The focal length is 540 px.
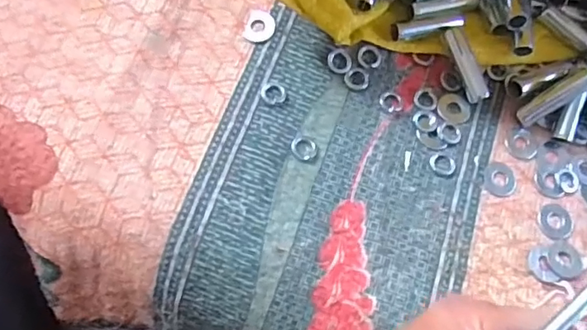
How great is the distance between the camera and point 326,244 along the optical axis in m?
0.263

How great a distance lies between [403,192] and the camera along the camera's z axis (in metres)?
0.277

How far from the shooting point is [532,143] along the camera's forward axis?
29.5cm

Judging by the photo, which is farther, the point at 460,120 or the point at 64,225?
the point at 460,120

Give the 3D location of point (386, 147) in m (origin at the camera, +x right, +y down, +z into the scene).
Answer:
(0.049, -0.009, 0.283)

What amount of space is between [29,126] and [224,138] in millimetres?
95

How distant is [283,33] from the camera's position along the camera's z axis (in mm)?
291

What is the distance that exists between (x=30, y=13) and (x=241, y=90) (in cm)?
12.5

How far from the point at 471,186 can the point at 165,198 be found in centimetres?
15.8

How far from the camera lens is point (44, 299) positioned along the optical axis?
27.9cm

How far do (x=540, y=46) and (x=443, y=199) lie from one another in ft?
0.358

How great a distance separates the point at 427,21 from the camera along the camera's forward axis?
0.964ft

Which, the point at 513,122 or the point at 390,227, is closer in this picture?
the point at 390,227

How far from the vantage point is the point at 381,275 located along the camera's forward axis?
10.23 inches

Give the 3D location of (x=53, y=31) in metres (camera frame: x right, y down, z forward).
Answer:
(-0.127, -0.070, 0.284)

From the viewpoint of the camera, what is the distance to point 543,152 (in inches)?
11.64

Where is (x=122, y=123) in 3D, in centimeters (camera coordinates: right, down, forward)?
(-8.4, -2.1, 26.6)

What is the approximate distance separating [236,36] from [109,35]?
0.217 ft

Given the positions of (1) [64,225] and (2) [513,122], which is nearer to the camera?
(1) [64,225]

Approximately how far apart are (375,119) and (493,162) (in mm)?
68

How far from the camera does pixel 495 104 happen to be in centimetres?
30.0
